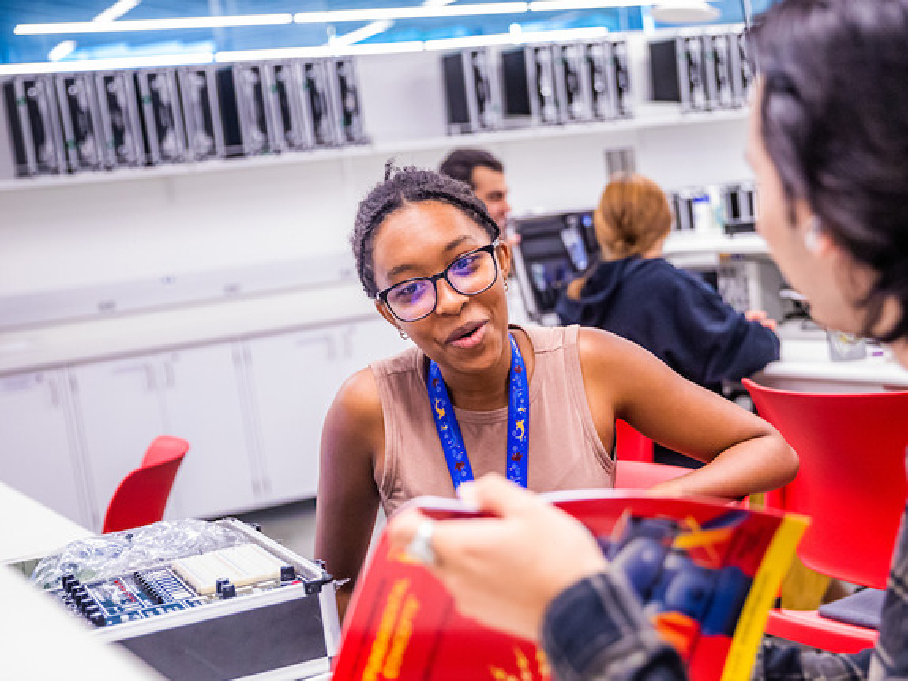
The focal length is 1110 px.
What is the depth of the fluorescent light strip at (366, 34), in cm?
538.5
